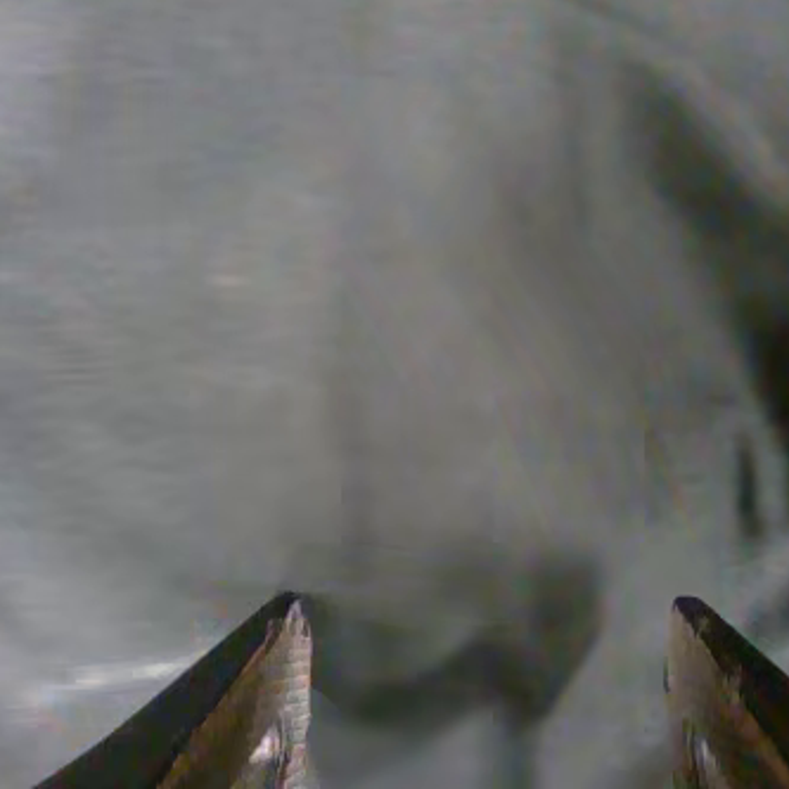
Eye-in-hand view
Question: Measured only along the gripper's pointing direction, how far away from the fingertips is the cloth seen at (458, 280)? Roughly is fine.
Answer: about 0.05 m

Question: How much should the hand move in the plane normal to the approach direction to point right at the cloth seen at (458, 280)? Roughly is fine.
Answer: left 0.01 m and up 0.03 m

